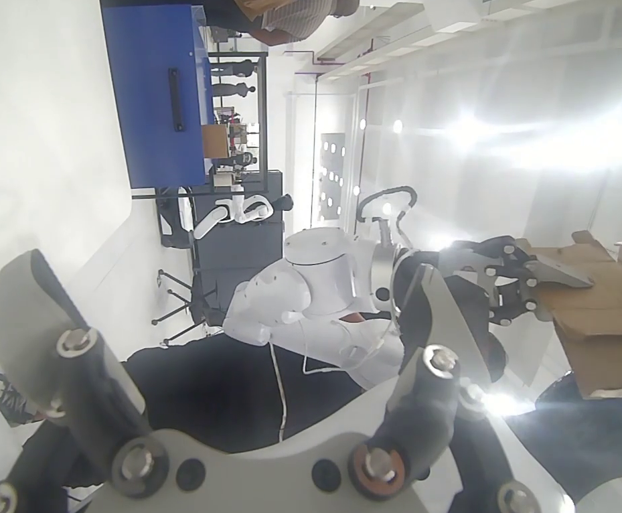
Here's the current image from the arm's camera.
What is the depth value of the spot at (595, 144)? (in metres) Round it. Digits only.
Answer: 3.4
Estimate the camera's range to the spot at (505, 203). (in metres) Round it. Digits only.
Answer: 4.5
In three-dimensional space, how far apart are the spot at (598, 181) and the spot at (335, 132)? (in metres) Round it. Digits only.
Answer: 4.6
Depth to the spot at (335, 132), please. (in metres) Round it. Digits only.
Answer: 6.9
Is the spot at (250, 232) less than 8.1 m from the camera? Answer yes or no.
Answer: yes
